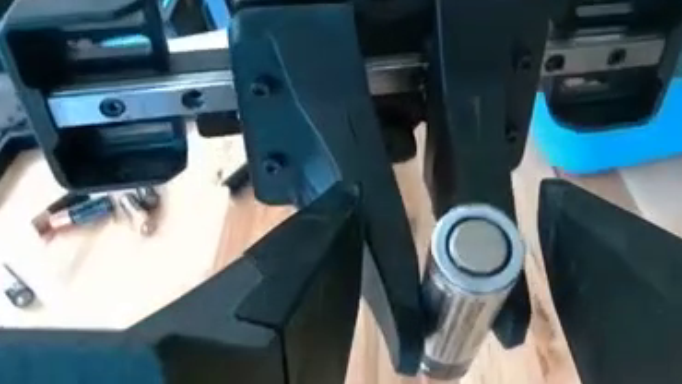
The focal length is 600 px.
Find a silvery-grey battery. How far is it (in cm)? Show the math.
Position in the image: (478, 246)
Edges: (422, 282), (503, 300)
Size in the image = √((503 - 422)² + (300 - 282)²) = 83 px
Physical size ≈ 1.3 cm
Depth = focal length · physical size / size in the image = 600 · 1.3 / 83 = 9.4 cm
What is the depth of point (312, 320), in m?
0.069
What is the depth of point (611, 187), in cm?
41.3
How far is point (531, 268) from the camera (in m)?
0.371
